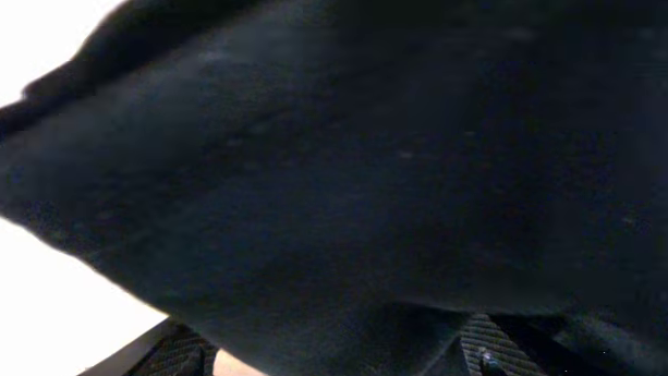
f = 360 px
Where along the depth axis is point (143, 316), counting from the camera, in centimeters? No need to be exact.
It's about 11 cm away.
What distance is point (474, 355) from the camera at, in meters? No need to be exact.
Depth: 0.07 m.
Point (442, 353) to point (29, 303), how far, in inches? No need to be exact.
Roughly 4 in in a straight line.
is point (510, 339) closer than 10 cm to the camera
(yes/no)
yes
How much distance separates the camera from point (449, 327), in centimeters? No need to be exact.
8 cm from the camera.
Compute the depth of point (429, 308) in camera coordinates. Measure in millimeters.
The depth is 84 mm.
